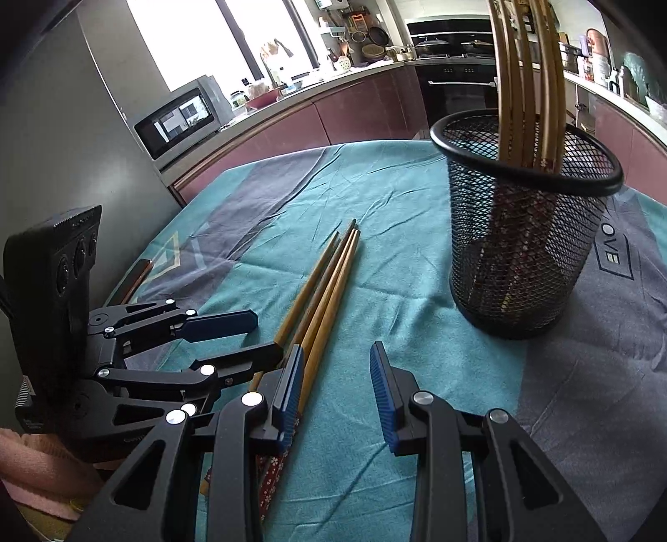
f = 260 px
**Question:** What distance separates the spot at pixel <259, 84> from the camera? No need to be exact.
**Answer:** 110 centimeters

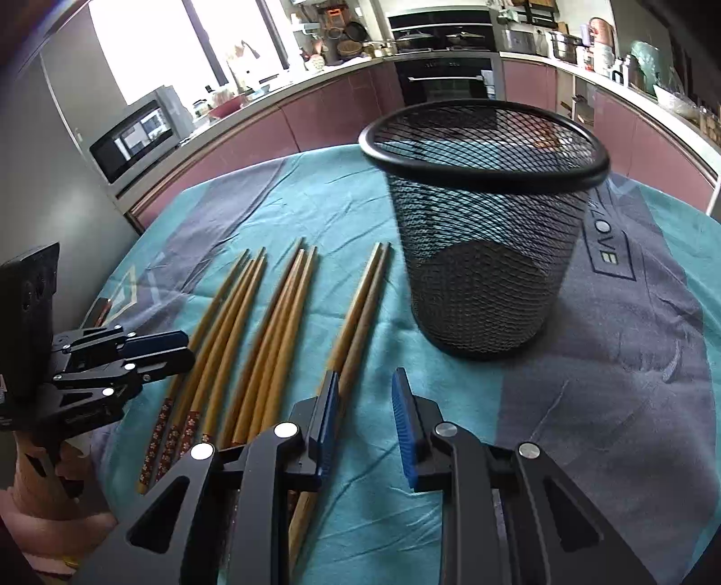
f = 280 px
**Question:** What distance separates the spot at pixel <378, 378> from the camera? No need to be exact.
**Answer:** 13 centimeters

